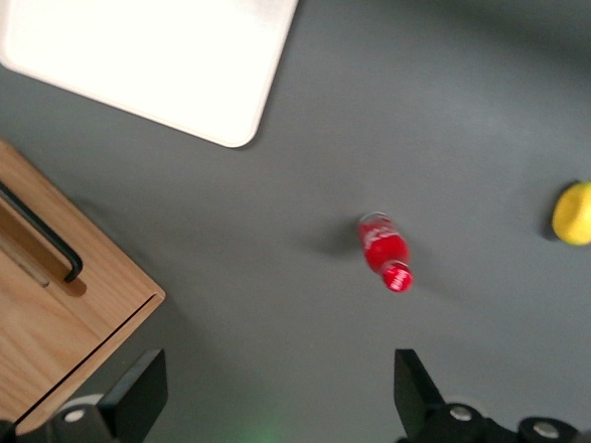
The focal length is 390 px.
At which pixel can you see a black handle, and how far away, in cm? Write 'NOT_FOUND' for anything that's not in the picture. x=33, y=219, 46 centimetres
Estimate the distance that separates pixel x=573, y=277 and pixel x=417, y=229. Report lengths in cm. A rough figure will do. 25 centimetres
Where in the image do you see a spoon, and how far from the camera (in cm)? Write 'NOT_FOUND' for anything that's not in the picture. NOT_FOUND
